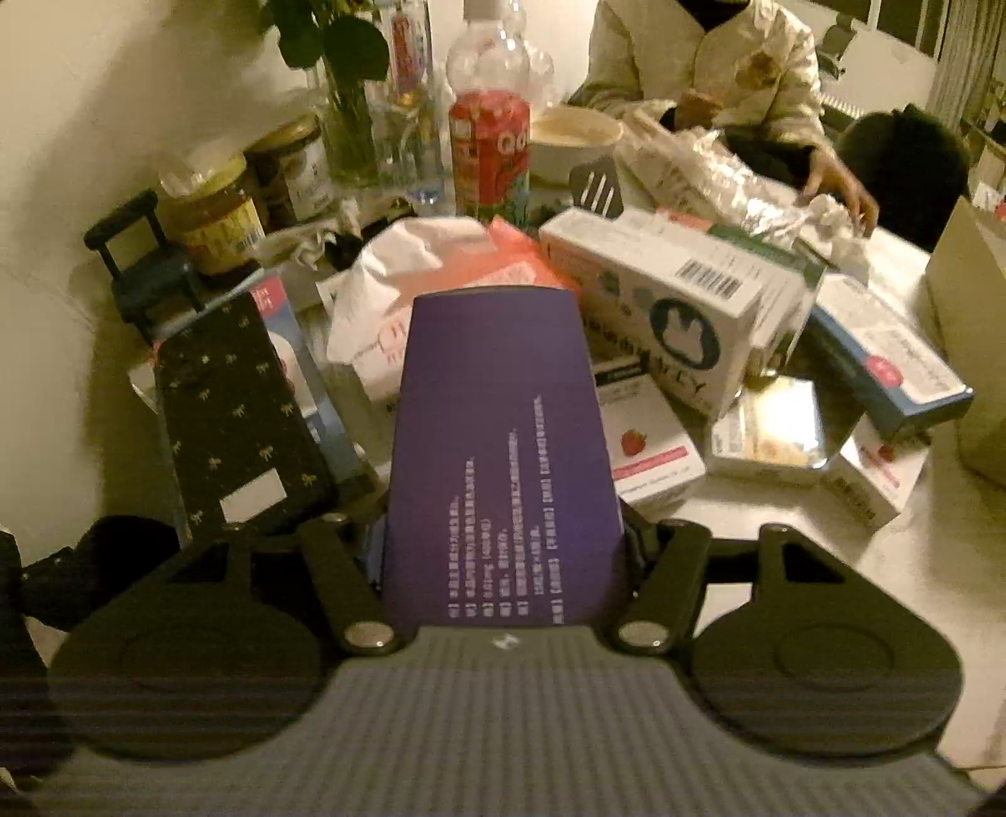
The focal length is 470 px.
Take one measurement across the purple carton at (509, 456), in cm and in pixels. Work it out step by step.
Physical span ≈ 5.6 cm
Endpoints: (393, 461), (606, 453)
Span in pixels = √((606 − 393)² + (461 − 453)²) = 213 px
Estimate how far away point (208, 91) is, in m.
0.276
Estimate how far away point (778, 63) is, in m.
0.533
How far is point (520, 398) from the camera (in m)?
0.133
